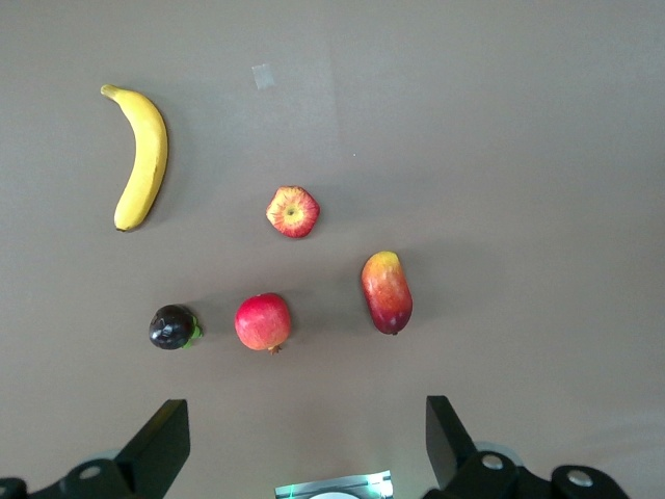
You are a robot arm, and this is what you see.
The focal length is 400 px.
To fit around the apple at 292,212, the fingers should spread 61 mm.
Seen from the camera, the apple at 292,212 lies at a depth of 519 mm.
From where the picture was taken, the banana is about 519 mm away.
